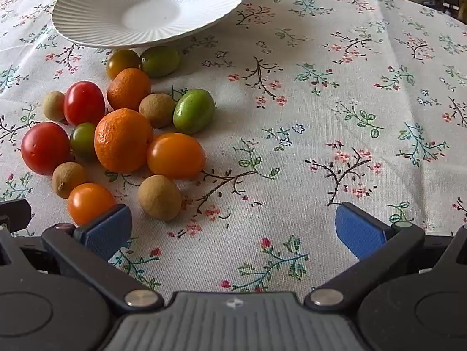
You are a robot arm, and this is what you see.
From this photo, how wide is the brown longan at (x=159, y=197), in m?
My estimate is 0.029 meters.

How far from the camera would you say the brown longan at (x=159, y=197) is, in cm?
Estimated at 17.8 centimeters.

